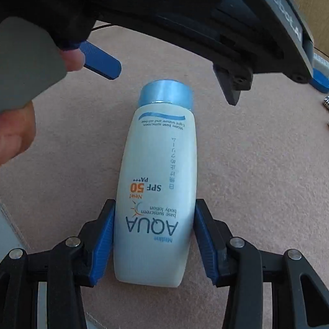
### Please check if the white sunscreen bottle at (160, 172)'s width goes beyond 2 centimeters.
Yes.

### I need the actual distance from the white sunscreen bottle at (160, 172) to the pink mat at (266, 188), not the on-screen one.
8.7 centimeters.

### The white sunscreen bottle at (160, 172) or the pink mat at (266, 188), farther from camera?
The pink mat.

